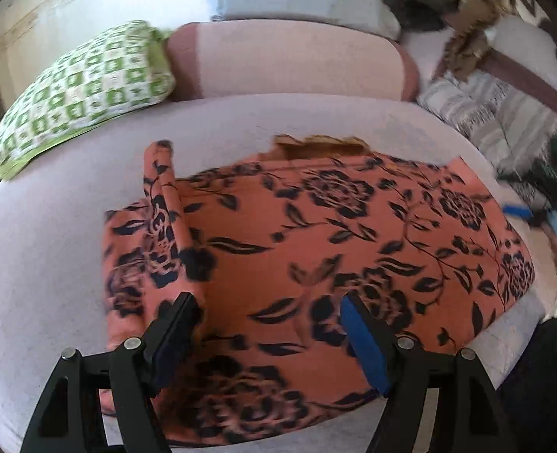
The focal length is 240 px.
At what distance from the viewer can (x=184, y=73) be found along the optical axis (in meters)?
0.473

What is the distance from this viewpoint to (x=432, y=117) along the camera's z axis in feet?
1.751

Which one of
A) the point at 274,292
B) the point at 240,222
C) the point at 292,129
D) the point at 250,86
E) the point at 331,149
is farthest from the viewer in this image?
the point at 250,86

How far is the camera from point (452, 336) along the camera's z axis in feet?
0.422

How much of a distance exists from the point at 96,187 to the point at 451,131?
79.3cm

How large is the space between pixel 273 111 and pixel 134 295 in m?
0.413

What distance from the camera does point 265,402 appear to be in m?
0.110

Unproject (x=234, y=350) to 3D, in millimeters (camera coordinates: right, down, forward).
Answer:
(-26, 76, 130)

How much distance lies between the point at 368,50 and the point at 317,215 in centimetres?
63.5

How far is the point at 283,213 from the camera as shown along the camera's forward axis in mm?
212

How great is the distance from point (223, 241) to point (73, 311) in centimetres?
16.2

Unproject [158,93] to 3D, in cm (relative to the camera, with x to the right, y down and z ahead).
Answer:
(-25.3, -28.8, 40.4)

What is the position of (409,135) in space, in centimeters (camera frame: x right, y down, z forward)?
(26.9, -18.5, 40.7)

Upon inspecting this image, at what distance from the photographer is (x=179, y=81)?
481mm

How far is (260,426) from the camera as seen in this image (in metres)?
0.100

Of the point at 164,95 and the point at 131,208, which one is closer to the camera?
the point at 131,208

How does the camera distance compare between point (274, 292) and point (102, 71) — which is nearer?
point (274, 292)

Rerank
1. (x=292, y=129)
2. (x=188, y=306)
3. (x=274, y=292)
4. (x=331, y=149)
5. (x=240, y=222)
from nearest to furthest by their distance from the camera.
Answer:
(x=188, y=306), (x=274, y=292), (x=240, y=222), (x=331, y=149), (x=292, y=129)

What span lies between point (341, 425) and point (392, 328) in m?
0.076

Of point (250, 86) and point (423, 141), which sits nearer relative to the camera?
point (423, 141)

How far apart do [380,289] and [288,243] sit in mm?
79

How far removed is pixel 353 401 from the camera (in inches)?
4.33

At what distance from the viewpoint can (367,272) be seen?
16.8cm
